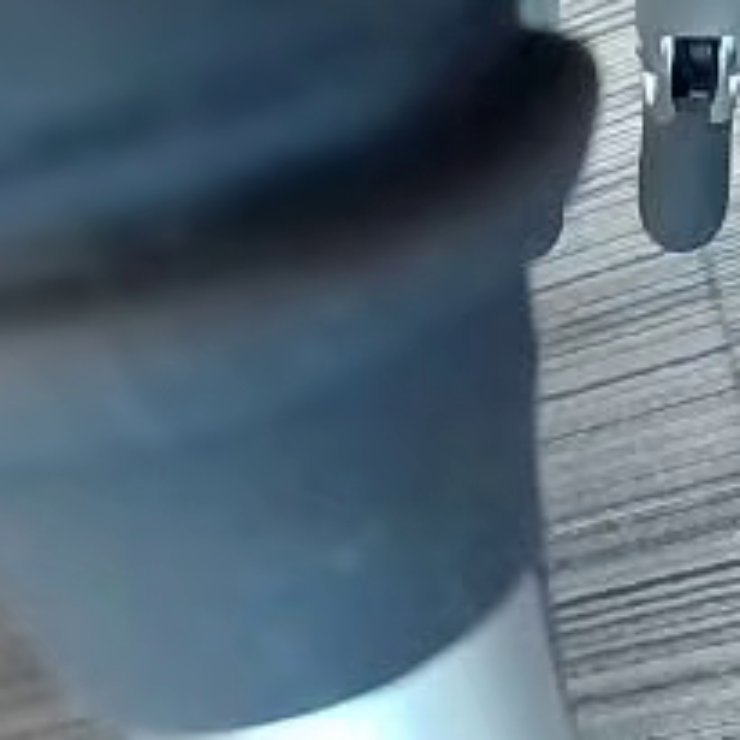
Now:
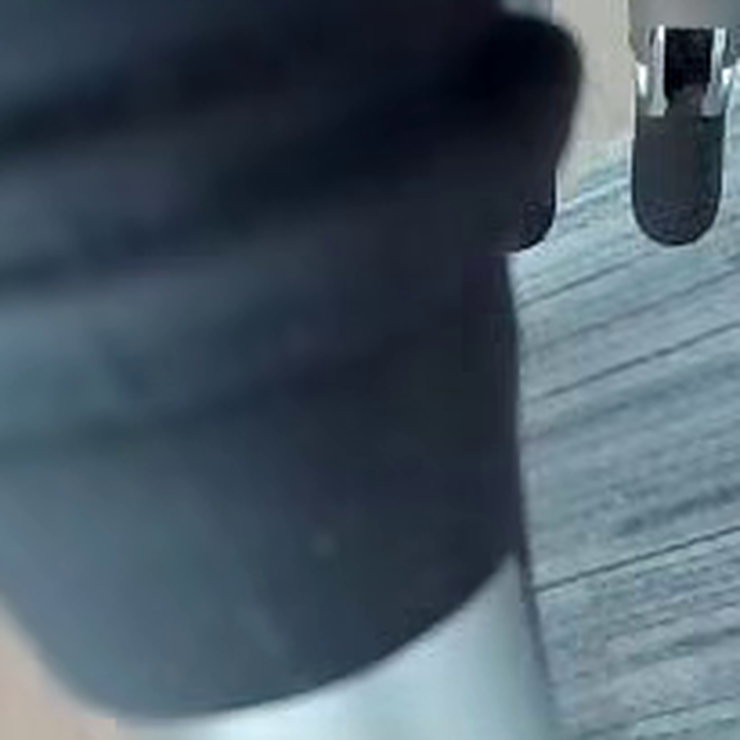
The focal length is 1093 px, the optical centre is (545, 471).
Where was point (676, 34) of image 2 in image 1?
on the gripper
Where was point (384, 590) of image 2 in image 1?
on the gripper
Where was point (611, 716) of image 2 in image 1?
out of view
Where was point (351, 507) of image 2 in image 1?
on the gripper
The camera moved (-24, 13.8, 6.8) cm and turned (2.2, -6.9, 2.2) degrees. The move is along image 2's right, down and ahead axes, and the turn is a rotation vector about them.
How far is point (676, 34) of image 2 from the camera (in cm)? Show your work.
Match in image 1: it moves with the camera, so can't triangulate
Depth: about 17.2 cm
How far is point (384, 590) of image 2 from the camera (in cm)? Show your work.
Match in image 1: it moves with the camera, so can't triangulate
Depth: about 6.3 cm
